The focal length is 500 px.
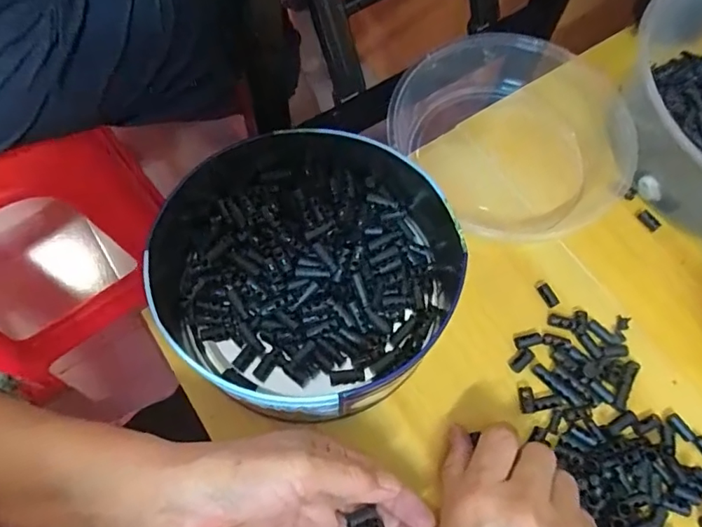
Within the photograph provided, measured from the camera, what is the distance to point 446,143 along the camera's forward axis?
0.437 metres

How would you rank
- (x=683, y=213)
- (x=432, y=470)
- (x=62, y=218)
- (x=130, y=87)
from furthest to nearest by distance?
(x=62, y=218) > (x=130, y=87) > (x=683, y=213) > (x=432, y=470)

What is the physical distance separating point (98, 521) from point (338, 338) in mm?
173

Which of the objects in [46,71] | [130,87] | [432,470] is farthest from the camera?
[130,87]

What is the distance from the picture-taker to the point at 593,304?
0.378 m

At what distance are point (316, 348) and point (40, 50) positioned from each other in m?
0.357

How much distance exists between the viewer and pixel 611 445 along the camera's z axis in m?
0.337

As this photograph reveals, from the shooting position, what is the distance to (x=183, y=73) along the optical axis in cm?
51.3

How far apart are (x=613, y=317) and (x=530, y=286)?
0.210 feet

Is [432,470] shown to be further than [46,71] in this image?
No

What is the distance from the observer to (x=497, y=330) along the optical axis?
1.227ft

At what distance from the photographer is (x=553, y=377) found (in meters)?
0.357

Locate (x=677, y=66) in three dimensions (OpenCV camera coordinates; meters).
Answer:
(0.298, -0.180, 0.461)

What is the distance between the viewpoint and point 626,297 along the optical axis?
0.383 meters

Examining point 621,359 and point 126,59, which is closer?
point 621,359

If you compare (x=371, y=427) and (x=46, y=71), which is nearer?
(x=371, y=427)

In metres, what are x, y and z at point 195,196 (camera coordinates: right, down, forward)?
(-0.111, -0.048, 0.361)

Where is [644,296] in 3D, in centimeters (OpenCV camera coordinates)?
(22.5, 2.6, 38.7)

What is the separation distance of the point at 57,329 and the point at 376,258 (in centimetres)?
59.6

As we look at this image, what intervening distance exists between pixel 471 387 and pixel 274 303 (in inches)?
5.97

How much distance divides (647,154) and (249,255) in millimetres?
333

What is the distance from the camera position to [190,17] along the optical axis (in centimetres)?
45.4

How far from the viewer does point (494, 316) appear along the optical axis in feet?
1.236
